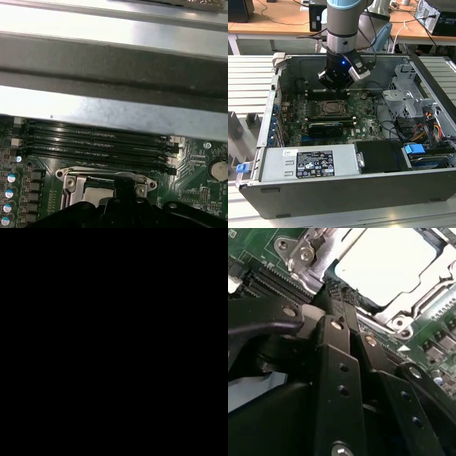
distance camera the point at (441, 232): ~6.4 inches
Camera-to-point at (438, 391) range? ~4.5 inches
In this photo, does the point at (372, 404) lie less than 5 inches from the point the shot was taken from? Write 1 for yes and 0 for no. 1
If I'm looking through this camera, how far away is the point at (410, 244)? ~6.4 inches
